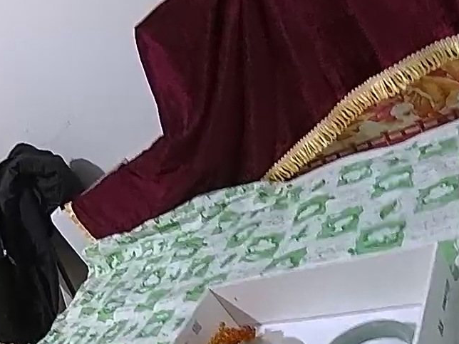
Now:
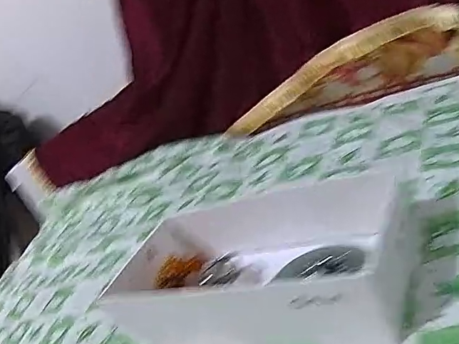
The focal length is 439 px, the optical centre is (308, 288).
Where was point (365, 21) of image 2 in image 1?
[394, 57]
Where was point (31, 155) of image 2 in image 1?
[72, 204]
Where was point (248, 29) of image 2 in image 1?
[276, 72]
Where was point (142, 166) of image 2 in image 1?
[183, 214]
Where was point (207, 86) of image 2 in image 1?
[241, 132]
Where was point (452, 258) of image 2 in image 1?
out of view
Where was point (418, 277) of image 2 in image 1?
out of view
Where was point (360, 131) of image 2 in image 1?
[399, 177]
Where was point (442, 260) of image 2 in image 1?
out of view
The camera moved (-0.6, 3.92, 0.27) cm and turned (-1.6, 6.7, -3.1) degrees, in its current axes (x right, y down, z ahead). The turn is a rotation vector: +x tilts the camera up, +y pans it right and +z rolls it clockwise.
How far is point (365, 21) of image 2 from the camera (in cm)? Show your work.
In image 1: (394, 57)
Lens distortion: too large to triangulate
Estimated depth ≈ 42.2 cm
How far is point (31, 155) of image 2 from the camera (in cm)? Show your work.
In image 1: (72, 204)
Lens distortion: too large to triangulate
Estimated depth ≈ 62.0 cm
